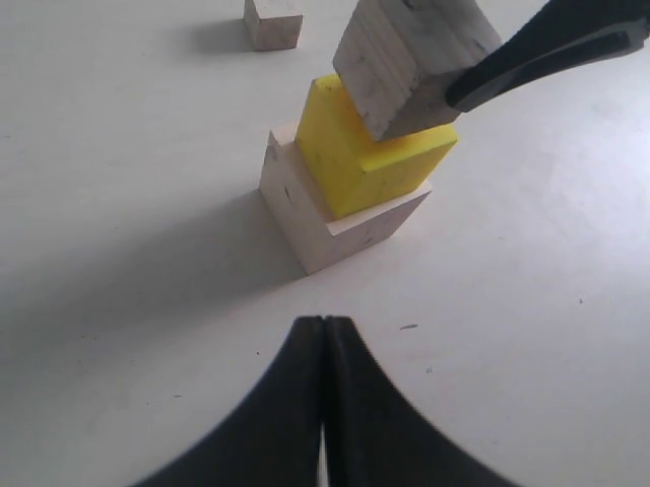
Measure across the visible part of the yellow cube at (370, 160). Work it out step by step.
Physical size ~ 8.0 cm
Endpoints: (299, 129), (421, 183)
Size in the image = sqrt((421 - 299)**2 + (183 - 129)**2) = 133 px
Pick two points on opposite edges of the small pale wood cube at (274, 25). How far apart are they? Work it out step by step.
Physical size ~ 5.0 cm
Endpoints: (246, 25), (301, 25)
Size in the image = 301 - 246 = 55 px
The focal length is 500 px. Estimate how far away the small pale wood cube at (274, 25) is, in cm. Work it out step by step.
Depth = focal length * physical size / size in the image = 500 * 5.0 / 55 = 45.5 cm
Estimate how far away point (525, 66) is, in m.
0.188
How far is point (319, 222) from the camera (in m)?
0.304
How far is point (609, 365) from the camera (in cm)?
38.1
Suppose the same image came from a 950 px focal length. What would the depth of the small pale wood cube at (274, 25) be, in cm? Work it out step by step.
Depth = focal length * physical size / size in the image = 950 * 5.0 / 55 = 86.4 cm
